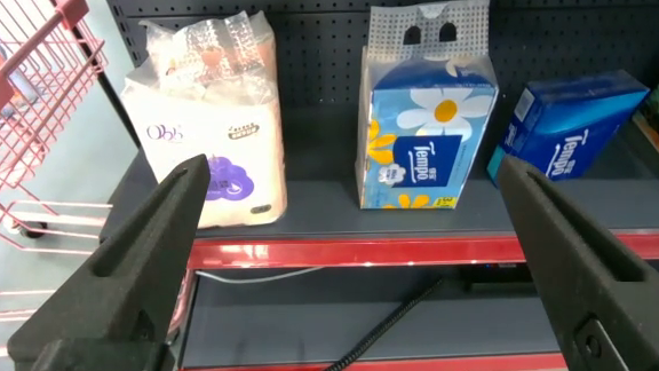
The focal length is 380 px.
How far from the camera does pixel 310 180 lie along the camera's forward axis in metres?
0.569

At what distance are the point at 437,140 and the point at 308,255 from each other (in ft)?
0.730

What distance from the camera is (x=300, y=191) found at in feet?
1.823

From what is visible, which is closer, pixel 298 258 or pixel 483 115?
pixel 483 115

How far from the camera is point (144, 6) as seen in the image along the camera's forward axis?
560mm

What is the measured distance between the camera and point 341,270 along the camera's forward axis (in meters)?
0.904

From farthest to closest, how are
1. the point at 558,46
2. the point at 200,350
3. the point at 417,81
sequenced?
the point at 200,350 → the point at 558,46 → the point at 417,81

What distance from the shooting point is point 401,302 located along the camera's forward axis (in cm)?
85.5

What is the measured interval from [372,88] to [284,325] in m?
0.609

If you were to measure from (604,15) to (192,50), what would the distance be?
23.95 inches

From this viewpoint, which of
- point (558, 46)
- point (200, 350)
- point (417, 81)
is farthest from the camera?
point (200, 350)

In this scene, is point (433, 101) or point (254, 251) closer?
point (433, 101)

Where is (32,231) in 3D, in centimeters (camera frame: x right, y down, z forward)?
(-76.6, 12.0, 96.0)

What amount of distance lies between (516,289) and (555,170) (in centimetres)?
42.5

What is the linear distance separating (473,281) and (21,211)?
1.173 metres

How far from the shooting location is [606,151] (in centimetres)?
62.4

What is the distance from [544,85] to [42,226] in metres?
1.164

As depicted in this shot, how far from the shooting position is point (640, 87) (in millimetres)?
478

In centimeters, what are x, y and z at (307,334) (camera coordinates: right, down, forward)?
(-4.8, 32.0, 81.3)

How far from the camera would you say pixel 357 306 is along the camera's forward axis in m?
0.849

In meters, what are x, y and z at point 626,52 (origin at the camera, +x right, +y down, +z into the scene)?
(0.488, -0.220, 0.628)

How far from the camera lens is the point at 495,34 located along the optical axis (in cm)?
60.4

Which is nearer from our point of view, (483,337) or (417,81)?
(417,81)
